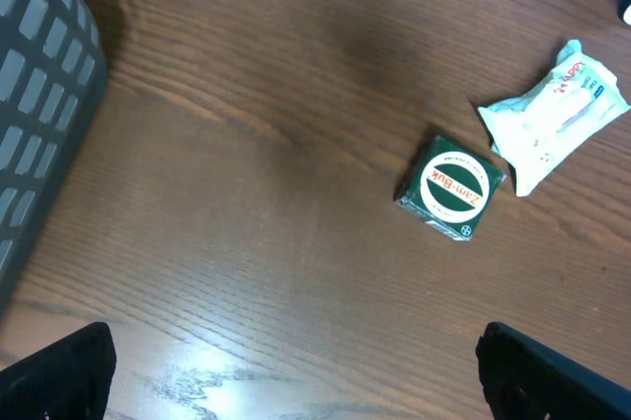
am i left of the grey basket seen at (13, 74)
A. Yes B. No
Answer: B
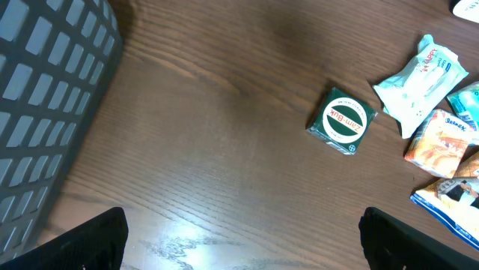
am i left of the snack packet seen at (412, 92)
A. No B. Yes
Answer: B
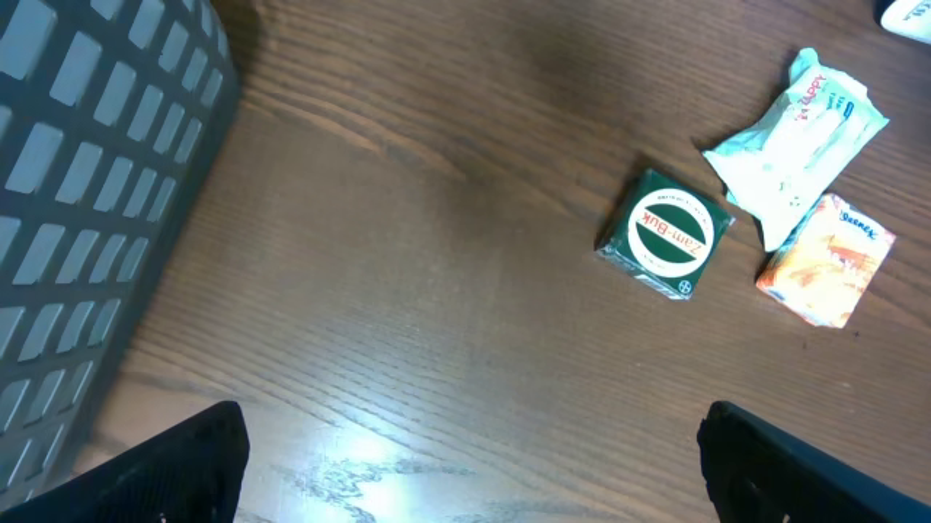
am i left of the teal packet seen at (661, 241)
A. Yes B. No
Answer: A
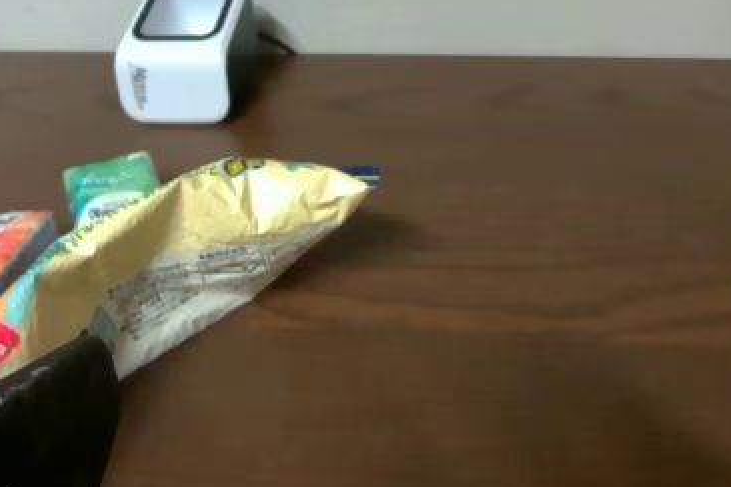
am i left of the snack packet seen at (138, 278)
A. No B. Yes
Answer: A
